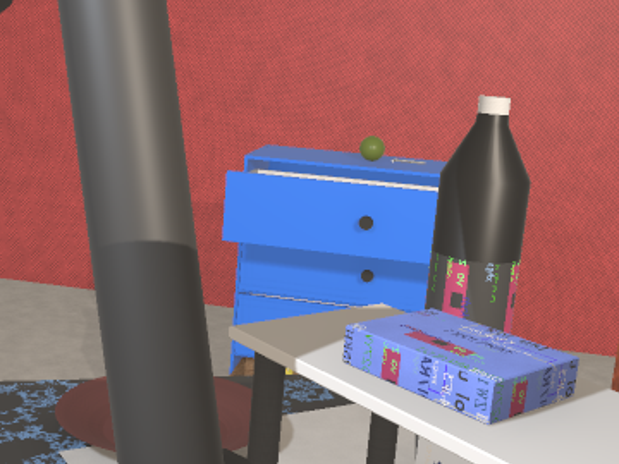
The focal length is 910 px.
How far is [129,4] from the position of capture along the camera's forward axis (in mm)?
413

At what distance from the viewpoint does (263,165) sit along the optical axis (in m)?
2.18

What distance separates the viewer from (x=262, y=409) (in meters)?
0.53

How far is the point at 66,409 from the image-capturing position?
0.78 meters

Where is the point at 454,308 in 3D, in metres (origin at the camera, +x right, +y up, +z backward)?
(0.142, -0.075, -0.899)

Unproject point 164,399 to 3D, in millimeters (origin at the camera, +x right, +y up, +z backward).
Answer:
(-67, -78, -417)

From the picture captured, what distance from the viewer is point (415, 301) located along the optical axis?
6.474 ft

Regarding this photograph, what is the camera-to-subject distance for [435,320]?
510mm

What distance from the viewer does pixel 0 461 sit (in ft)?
2.37

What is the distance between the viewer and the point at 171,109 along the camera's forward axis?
1.398 ft

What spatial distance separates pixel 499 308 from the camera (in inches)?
35.41

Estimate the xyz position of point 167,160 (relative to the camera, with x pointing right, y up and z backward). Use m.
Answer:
(-0.066, 0.033, -0.422)
